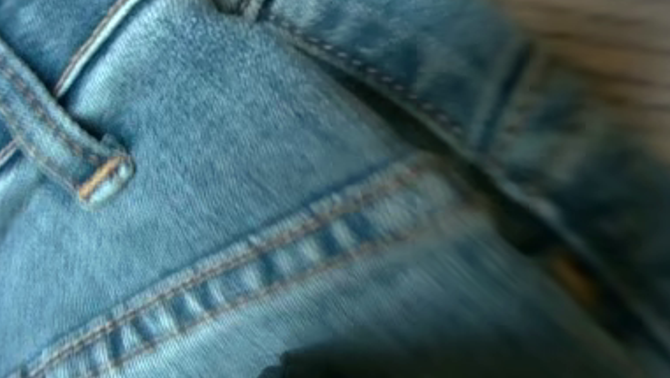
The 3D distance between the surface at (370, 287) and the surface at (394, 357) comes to 0.01 metres.
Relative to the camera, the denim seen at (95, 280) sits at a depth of 0.10 metres.
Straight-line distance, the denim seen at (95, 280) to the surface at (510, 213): 0.07 metres.
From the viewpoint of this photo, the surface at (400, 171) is 0.09 metres away.
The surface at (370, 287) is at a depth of 0.09 metres.
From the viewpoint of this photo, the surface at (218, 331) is 0.09 metres away.
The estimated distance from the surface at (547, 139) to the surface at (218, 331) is 0.06 metres.
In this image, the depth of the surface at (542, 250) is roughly 0.09 metres.
